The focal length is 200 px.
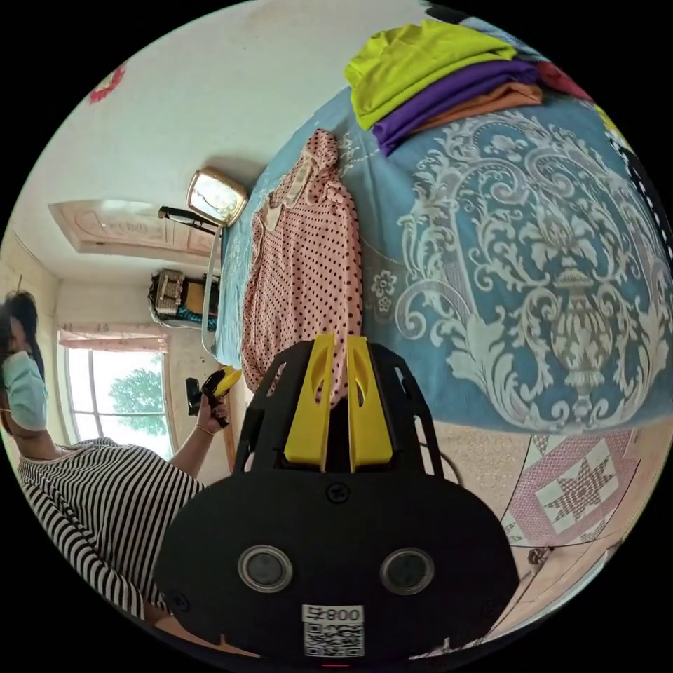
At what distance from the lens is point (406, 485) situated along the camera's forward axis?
0.047 m

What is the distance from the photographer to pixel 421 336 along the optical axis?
257 mm

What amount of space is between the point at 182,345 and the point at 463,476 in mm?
4318

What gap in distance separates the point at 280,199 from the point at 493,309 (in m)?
0.822

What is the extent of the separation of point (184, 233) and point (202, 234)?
0.746 feet

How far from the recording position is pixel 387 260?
308 mm

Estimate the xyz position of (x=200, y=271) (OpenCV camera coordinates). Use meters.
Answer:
(-2.125, -1.080, 2.442)

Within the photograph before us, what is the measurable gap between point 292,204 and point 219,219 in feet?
3.805

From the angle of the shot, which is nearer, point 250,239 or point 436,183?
point 436,183

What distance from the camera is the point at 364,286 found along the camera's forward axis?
1.105 feet

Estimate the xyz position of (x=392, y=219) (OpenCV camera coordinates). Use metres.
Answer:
(0.093, -0.216, 0.298)

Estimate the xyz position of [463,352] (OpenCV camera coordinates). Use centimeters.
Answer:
(15.2, 1.3, 21.4)

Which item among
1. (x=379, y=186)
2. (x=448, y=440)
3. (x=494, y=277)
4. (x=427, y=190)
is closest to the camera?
(x=494, y=277)

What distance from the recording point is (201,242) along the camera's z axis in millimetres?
1864

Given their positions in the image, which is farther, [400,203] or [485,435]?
[485,435]

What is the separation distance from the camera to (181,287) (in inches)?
90.42

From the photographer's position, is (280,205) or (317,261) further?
(280,205)

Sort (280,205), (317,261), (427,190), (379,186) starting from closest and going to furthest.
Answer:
1. (427,190)
2. (379,186)
3. (317,261)
4. (280,205)

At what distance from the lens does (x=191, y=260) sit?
2.144 meters

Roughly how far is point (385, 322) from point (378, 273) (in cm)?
8.7

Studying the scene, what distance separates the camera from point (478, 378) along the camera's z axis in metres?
0.198

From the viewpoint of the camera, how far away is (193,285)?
2.549 meters

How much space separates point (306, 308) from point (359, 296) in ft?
0.544
